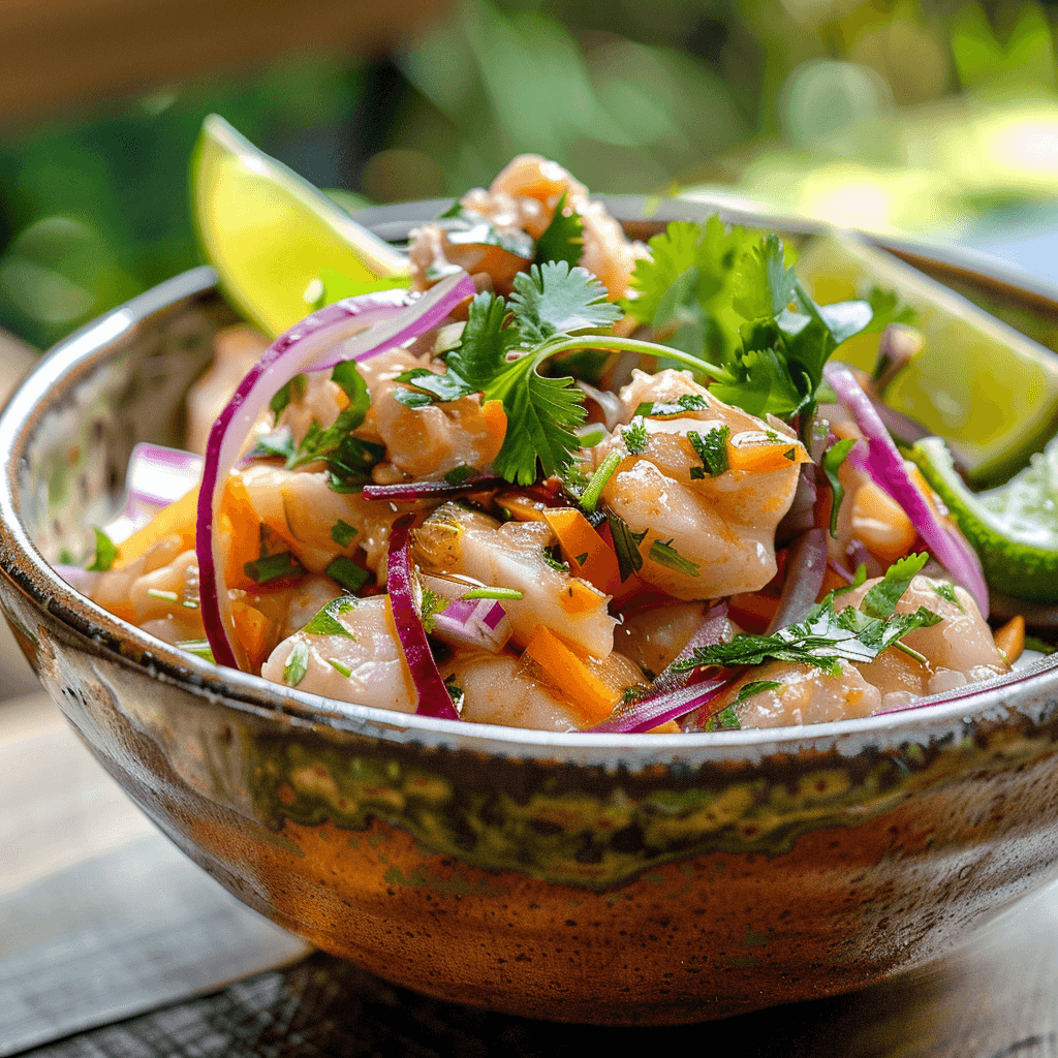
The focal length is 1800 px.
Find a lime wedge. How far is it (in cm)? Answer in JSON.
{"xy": [273, 230], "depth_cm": 30.9}
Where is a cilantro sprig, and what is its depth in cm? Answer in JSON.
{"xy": [834, 628], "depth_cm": 21.1}
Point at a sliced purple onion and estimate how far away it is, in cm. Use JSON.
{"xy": [269, 378], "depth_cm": 23.5}
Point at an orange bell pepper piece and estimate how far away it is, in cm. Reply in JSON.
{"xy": [572, 675], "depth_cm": 20.9}
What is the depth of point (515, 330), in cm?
23.1
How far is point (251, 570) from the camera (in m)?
0.232
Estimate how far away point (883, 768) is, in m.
0.178
